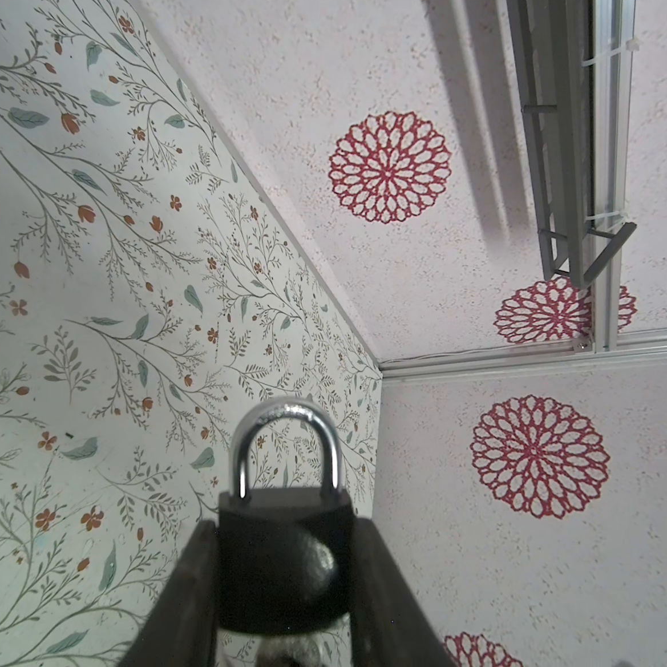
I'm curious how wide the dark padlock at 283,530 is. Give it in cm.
3.1

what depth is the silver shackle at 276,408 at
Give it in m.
0.092

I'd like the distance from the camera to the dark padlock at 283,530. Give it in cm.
8.4

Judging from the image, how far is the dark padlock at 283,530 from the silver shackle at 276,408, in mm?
25

